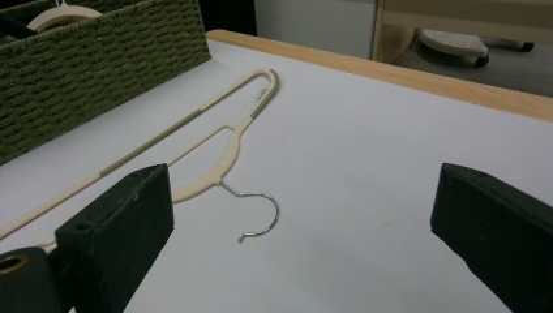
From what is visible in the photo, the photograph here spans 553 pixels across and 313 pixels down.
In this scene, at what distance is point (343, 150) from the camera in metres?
0.307

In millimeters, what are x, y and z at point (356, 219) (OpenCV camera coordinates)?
(69, 54, 242)

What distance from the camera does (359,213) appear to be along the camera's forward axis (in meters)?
0.247

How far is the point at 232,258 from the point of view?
0.746ft

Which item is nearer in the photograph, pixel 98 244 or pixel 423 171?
pixel 98 244

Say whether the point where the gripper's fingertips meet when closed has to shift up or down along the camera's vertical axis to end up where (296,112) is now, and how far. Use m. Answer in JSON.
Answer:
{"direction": "up", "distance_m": 0.063}

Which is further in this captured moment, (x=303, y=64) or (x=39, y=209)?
(x=303, y=64)

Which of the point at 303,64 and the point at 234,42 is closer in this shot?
the point at 303,64

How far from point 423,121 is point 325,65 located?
0.221 metres

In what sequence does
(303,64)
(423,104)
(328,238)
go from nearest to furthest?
(328,238) < (423,104) < (303,64)

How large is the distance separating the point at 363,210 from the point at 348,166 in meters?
0.055

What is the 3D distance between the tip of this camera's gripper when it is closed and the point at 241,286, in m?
0.137

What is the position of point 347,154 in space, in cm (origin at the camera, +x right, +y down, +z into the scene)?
(7.6, -0.2, 30.1)

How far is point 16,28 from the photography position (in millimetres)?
433

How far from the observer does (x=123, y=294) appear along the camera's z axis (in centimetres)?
6.9

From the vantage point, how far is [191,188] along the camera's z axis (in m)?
0.286

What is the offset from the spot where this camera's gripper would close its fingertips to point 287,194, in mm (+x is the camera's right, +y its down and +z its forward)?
(2, 30, 158)

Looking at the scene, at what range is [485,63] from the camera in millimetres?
1560

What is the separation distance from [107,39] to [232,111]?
198mm

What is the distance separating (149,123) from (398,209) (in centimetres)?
32.7

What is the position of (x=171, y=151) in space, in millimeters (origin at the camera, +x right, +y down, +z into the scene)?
(-124, -5, 337)

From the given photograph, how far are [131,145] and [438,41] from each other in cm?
177.7

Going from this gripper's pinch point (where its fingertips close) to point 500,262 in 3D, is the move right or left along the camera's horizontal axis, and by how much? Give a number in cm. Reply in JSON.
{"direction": "right", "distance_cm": 4.6}

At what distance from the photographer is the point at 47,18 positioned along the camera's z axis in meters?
0.419

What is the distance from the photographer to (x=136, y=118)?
1.313 ft

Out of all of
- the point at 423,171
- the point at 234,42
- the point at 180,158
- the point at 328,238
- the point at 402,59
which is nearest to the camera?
the point at 328,238

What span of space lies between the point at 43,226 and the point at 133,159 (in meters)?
0.105
